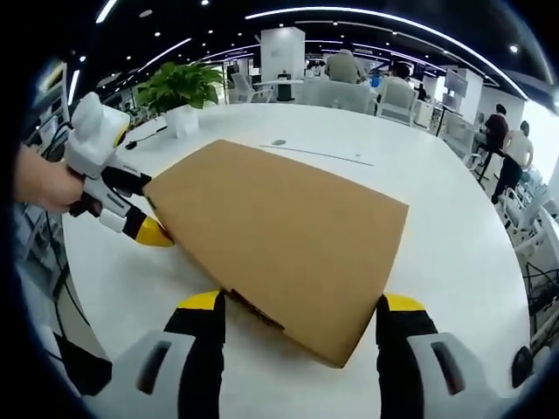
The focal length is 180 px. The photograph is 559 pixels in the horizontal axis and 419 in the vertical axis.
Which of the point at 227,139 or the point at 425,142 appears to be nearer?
the point at 227,139

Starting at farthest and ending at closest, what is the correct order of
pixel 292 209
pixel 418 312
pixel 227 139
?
pixel 227 139
pixel 292 209
pixel 418 312

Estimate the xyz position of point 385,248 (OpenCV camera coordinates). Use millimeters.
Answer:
(71, 27, 130)

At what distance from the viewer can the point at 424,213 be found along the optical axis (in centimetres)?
29.2

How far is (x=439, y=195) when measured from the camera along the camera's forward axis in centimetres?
33.7

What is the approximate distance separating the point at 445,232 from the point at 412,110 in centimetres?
230.1

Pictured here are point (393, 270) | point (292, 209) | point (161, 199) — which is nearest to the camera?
point (292, 209)

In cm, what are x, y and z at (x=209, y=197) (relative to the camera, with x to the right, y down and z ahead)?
(-8.6, -1.6, 17.2)

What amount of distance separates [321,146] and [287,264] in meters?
0.43

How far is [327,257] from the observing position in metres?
0.12

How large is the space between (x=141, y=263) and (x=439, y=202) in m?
0.58

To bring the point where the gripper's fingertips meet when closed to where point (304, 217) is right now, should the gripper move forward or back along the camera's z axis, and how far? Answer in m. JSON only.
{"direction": "forward", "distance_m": 0.022}

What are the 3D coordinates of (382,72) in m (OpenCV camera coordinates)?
(2.626, -4.218, 3.833)

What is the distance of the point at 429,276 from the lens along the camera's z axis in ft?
0.65

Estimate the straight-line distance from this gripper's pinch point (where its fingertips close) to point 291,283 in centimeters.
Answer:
2.9

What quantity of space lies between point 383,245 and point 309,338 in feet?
0.29

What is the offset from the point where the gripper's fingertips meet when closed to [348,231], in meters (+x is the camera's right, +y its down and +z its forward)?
(0.032, -0.041, 0.014)

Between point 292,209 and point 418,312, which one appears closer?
point 418,312

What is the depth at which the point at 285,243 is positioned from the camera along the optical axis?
0.431 ft

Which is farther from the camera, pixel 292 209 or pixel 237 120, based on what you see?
pixel 237 120

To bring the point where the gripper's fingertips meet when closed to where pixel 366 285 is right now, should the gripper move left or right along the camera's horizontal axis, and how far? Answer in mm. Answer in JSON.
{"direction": "right", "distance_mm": 33}

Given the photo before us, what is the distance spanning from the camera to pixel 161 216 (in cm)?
16.0

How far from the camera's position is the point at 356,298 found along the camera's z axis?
96 millimetres

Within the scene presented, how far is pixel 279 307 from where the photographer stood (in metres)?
0.09

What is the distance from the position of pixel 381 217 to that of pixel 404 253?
12.8cm

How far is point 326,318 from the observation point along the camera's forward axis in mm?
88

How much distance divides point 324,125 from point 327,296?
65.6cm
